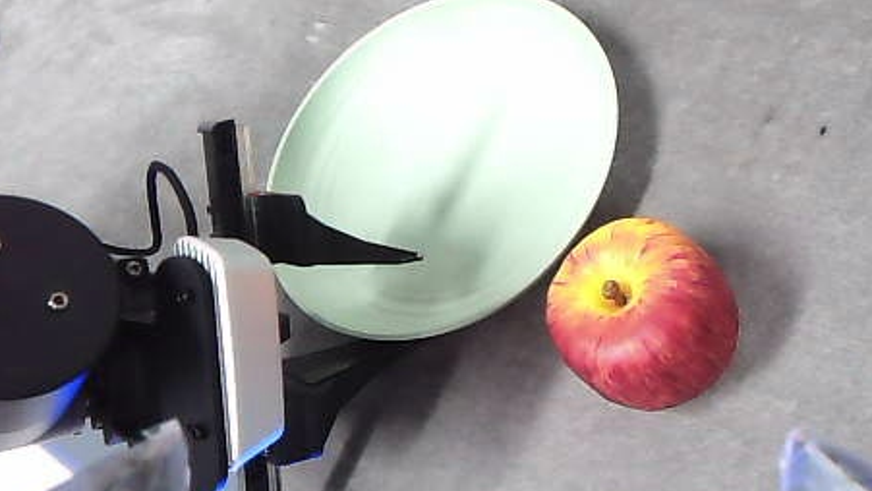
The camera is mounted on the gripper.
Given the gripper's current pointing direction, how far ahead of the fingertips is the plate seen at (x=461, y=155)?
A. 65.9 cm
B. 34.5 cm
B
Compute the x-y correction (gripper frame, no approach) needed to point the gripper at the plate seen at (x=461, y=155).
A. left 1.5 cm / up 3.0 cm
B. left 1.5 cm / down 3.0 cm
B
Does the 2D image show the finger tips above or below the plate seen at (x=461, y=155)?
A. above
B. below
B
